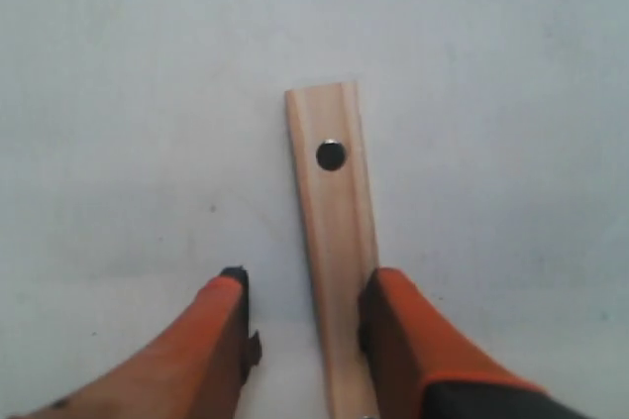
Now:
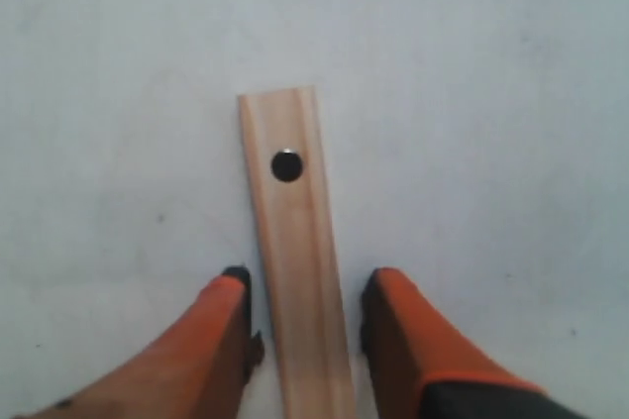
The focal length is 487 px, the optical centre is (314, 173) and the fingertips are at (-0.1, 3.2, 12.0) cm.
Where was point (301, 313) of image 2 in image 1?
[345, 299]
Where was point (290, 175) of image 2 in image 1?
[334, 165]
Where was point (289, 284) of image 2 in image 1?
[333, 270]
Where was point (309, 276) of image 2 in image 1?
[352, 262]
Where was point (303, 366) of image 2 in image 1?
[347, 353]
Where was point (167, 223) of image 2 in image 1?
[217, 214]
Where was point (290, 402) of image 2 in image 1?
[334, 391]
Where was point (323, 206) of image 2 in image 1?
[365, 193]
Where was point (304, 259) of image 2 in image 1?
[347, 244]
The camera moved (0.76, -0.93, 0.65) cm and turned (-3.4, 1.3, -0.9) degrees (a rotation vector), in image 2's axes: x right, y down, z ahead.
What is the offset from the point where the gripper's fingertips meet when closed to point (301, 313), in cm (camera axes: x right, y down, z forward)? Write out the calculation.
Match in image 1: (345, 299)
Lens distortion: small
With the camera's turn undone = (345, 299) rotated by (3.4, -1.3, 0.9) degrees = (332, 269)
Disparity in y = 269 - 313 = -44 px
Pixels from centre = 269 - 173 = 96 px
Depth = (focal length × move down - pixels from centre × move ahead) / disparity = (487 × (-0.93) - 96 × 0.65) / (-44) = (-452.91 - 62.4) / (-44) = -515.31 / (-44) = 11.7 cm
Right of the camera = (x - centre x) × depth / focal length = (301 - 314) × 11.7 / 487 = -0.3 cm
Down from the camera = (y - centre y) × depth / focal length = (313 - 173) × 11.7 / 487 = 3.4 cm
Offset = (right, down, depth) - fingertips = (-0.3, 3.4, 11.7) - (-0.1, 3.2, 12.0) = (-0.2, 0.2, -0.3) cm
Between the fingers? yes
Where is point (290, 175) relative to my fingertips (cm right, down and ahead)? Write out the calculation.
Match in image 1: (334, 165)
Lens distortion: small
With the camera's turn undone = (334, 165) rotated by (3.4, -1.3, 0.9) degrees = (323, 136)
Disparity in y = 136 - 175 = -39 px
Pixels from centre = 136 - 173 = -37 px
Depth = (focal length × move down - pixels from centre × move ahead) / disparity = (487 × (-0.93) - (-37) × 0.65) / (-39) = (-452.91 - (-24.05)) / (-39) = -428.86 / (-39) = 11.0 cm
Right of the camera = (x - centre x) × depth / focal length = (290 - 314) × 11.0 / 487 = -0.5 cm
Down from the camera = (y - centre y) × depth / focal length = (175 - 173) × 11.0 / 487 = 0.0 cm
Offset = (right, down, depth) - fingertips = (-0.5, 0.0, 11.0) - (-0.1, 3.2, 12.0) = (-0.4, -3.2, -1.0) cm
Between the fingers? no
